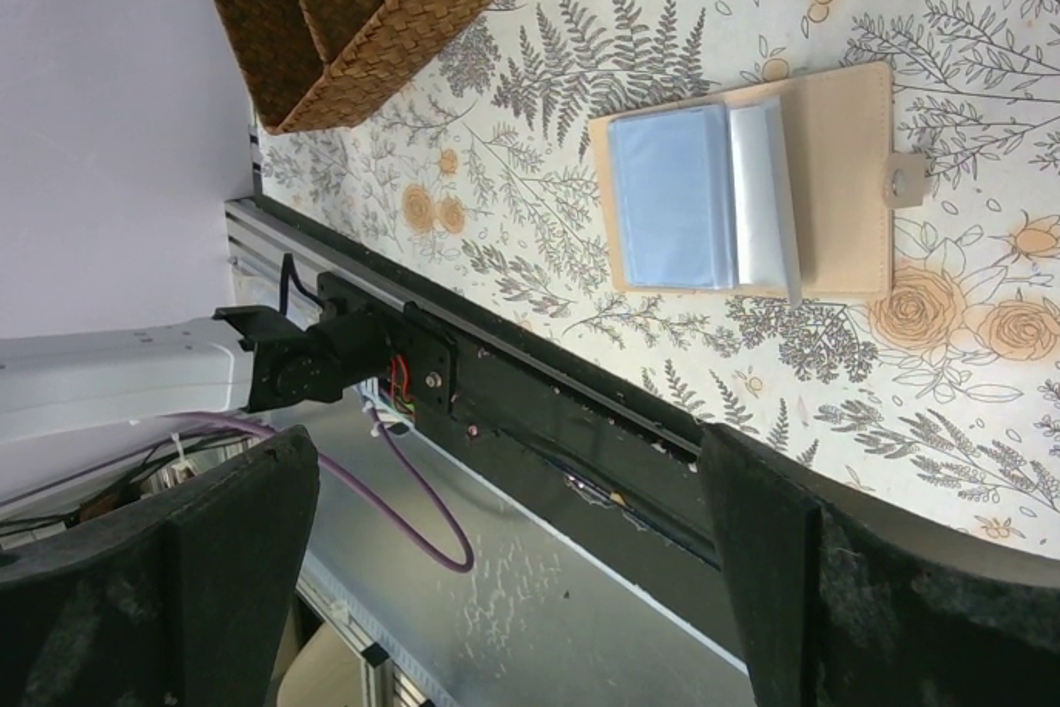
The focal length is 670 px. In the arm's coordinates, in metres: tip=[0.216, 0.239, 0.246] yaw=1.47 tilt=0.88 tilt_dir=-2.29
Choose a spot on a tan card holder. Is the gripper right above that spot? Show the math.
Tan card holder: pixel (858, 182)
Spot straight below the gripper: (871, 245)
Error right in the image ≈ -0.011 m
Error up in the image ≈ 0.027 m
Image right, in the arm's axes = (cos(yaw), sin(yaw)) = (cos(1.47), sin(1.47)) = (0.101, 0.995)
Image up, in the arm's axes = (-sin(yaw), cos(yaw)) = (-0.995, 0.101)
Move = error right × image right + error up × image up = -0.011 × (0.101, 0.995) + 0.027 × (-0.995, 0.101) = (-0.028, -0.008) m
New position = tip + move = (0.216, 0.239) + (-0.028, -0.008) = (0.188, 0.231) m
Distance to move = √((-0.028)² + (-0.008)²) = 0.029 m
Lined up (within 0.02 m)? 0.029 ≥ 0.02, so no
